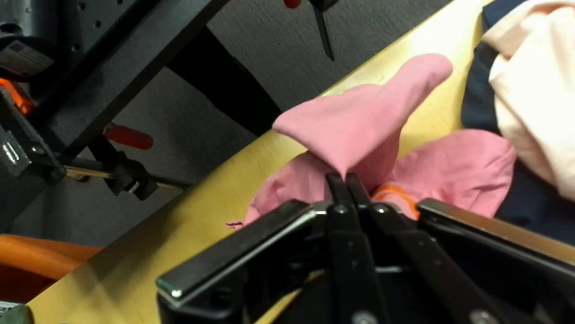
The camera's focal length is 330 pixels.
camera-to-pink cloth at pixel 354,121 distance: 178 mm.
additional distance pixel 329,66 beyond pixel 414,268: 1072 mm.
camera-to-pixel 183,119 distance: 1288 mm.
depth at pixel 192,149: 1260 mm.
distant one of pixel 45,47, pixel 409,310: Pixel 45,47.
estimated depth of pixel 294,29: 1215 mm.
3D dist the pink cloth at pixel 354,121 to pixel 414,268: 103 mm.
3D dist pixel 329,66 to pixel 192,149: 598 mm.
